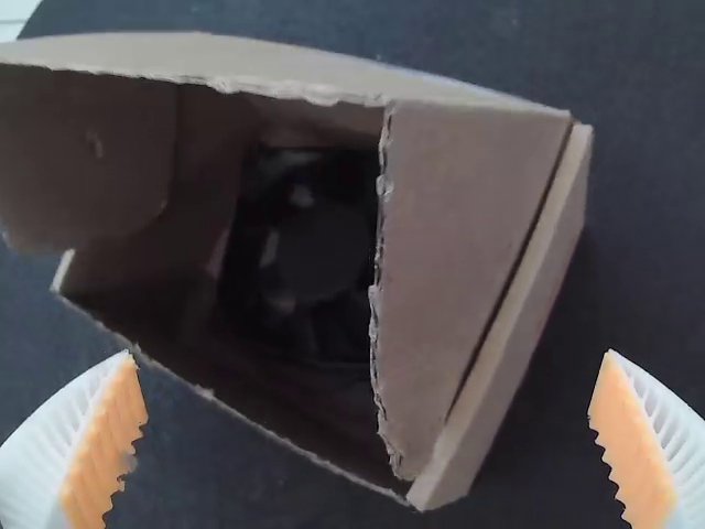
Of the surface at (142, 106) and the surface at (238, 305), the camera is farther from the surface at (238, 305).
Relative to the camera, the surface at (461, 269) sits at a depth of 14.2 cm.
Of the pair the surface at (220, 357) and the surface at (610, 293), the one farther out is the surface at (220, 357).
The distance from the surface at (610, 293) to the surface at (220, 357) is 18.2 cm.
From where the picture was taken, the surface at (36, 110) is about 17.9 cm away.
